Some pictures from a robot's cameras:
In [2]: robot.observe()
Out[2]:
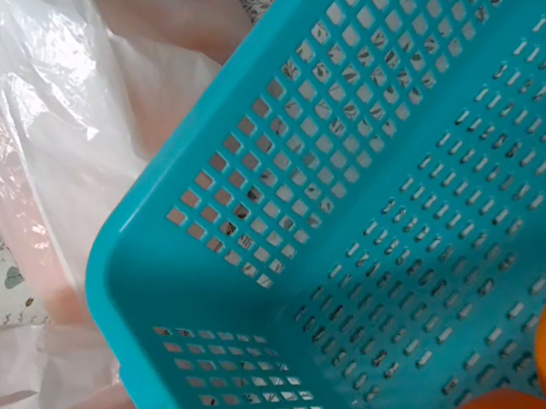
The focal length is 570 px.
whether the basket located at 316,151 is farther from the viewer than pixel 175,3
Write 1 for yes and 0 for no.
0
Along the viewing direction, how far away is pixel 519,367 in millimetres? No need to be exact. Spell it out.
Two hundred fifty-one millimetres.
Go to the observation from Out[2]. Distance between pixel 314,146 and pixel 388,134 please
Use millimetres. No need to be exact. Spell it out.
Forty-eight millimetres.
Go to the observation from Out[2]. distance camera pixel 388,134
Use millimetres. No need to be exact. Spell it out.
Three hundred twenty millimetres.
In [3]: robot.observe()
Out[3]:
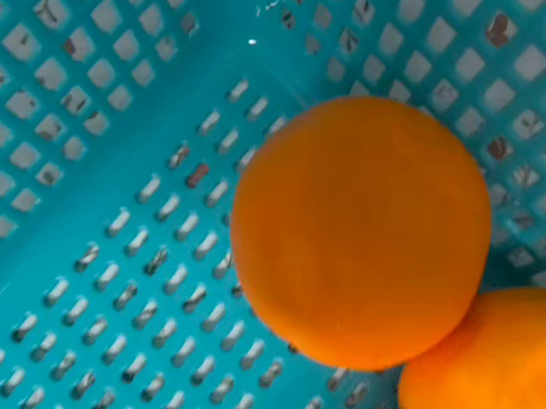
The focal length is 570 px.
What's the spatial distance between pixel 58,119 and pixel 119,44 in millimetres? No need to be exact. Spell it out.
Twenty-seven millimetres.
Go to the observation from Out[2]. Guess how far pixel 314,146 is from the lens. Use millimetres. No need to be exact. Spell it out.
Two hundred ninety-nine millimetres.
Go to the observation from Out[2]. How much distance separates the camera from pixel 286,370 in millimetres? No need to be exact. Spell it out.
Two hundred ninety-two millimetres.
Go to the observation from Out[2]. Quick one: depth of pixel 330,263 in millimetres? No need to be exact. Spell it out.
Three hundred twenty-three millimetres.
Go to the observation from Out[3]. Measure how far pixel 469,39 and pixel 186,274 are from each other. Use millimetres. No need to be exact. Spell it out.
One hundred twelve millimetres.
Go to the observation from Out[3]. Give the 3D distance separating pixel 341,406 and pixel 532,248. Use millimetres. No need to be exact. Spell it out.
Seventy-nine millimetres.
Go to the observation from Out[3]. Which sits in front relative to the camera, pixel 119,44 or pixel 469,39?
Pixel 469,39.
